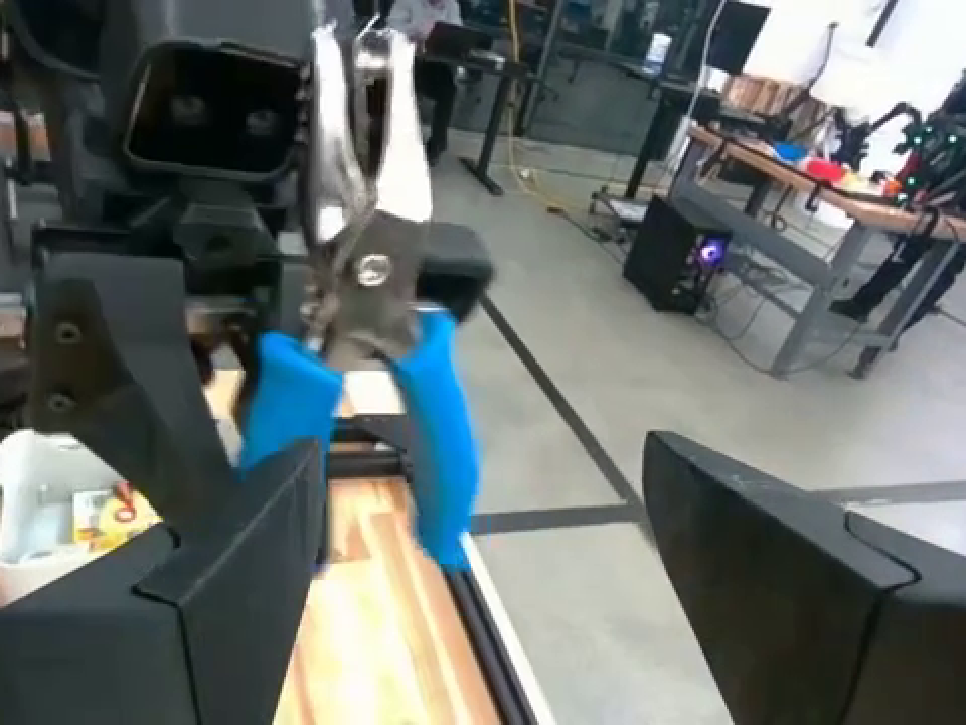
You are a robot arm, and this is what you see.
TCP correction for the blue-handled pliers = 2.3 cm to the left, 3.8 cm up
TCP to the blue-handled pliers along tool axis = 3.0 cm
